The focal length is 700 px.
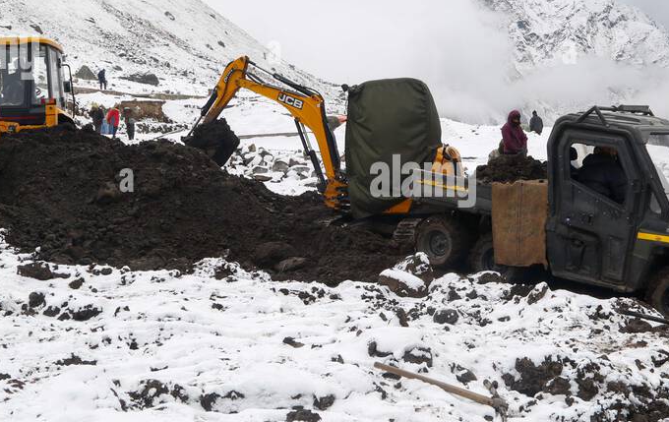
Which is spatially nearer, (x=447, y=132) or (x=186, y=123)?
(x=447, y=132)

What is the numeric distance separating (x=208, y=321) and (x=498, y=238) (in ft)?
10.6

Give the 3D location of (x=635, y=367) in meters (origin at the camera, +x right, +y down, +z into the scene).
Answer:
(2.34, 1.22, 5.16)

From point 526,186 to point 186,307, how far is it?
375cm

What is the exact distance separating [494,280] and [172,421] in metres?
3.97

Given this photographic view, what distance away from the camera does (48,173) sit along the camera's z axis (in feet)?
37.2

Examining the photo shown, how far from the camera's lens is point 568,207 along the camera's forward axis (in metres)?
7.09

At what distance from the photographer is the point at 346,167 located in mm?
9603

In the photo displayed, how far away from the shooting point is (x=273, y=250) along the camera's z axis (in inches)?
366

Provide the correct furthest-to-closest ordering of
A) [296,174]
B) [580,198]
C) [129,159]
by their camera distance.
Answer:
[296,174] > [129,159] > [580,198]

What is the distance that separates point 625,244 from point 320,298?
10.5 feet

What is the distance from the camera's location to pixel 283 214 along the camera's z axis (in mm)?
11105

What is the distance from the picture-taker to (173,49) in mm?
60812

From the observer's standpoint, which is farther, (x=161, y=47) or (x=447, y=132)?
(x=161, y=47)

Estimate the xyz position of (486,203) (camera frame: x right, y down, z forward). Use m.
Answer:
(1.79, -0.09, 8.04)

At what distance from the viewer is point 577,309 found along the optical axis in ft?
20.2

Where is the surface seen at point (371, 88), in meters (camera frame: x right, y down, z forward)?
(0.51, -1.61, 9.25)

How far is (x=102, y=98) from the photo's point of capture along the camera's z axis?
3256 centimetres

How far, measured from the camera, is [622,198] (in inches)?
267

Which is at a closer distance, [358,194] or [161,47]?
[358,194]

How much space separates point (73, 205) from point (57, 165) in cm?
105

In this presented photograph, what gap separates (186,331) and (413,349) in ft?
6.86

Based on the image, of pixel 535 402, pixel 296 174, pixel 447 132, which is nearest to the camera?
pixel 535 402
